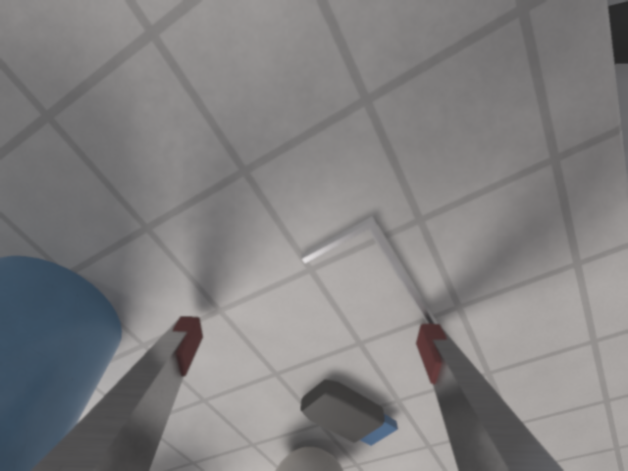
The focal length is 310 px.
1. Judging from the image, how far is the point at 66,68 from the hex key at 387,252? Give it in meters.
0.106
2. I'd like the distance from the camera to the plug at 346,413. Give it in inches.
5.2
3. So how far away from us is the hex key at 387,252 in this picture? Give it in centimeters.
10.2
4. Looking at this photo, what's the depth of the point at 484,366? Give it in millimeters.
129
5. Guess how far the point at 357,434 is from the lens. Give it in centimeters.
14.0
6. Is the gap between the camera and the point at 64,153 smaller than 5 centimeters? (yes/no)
no
